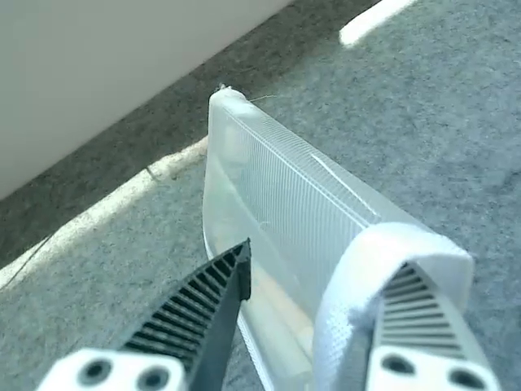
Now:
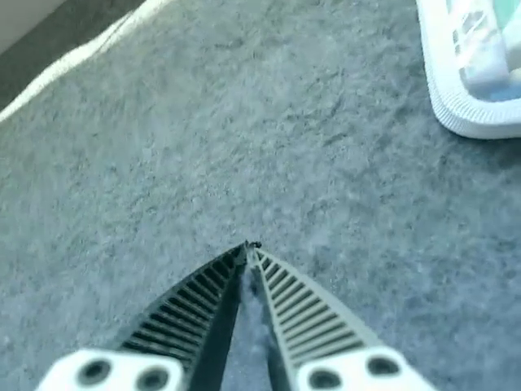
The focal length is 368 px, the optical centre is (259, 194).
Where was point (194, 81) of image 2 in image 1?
[113, 320]
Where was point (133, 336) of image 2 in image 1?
on the gripper
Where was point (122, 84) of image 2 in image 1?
[43, 320]
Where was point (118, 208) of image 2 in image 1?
out of view
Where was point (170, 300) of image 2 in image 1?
on the gripper
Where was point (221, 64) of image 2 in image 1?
[137, 303]
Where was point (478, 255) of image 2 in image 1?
out of view
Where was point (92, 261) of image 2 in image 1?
out of view
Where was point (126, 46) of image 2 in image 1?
[46, 278]
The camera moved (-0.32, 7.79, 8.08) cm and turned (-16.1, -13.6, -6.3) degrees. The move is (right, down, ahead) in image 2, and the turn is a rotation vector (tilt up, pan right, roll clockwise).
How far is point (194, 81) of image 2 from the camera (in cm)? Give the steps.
Match in image 1: (113, 320)
Lens distortion: small
Corrected for the turn = (113, 320) rotated by (16.1, 13.6, 6.3) degrees = (206, 197)
Parallax in y = 197 - 81 = 116 px
Pixels from centre = 197 - 194 = 3 px
Depth = (focal length * move down - pixels from centre * move ahead) / parallax = (368 * 7.79 - 3 * 8.08) / 116 = (2866.72 - 24.24) / 116 = 2842.48 / 116 = 24.5 cm
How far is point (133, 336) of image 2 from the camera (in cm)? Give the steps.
Match in image 1: it moves with the camera, so can't triangulate
Estimated depth ≈ 8.6 cm
